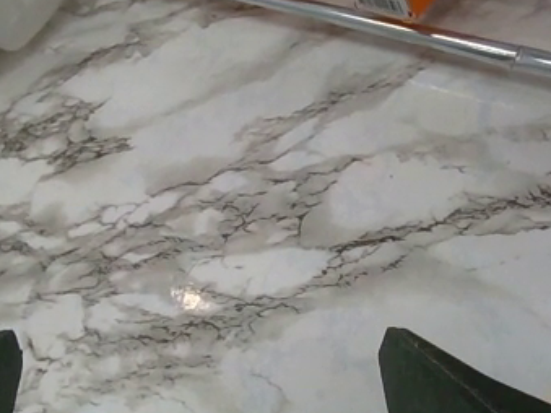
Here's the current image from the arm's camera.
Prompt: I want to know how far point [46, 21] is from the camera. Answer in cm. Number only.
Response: 50.8

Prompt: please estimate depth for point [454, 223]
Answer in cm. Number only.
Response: 29.0

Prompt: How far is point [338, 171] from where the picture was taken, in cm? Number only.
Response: 32.9

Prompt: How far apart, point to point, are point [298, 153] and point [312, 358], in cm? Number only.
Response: 11.6

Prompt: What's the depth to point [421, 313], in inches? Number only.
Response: 10.7

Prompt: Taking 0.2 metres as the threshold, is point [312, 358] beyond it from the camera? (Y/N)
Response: Y.

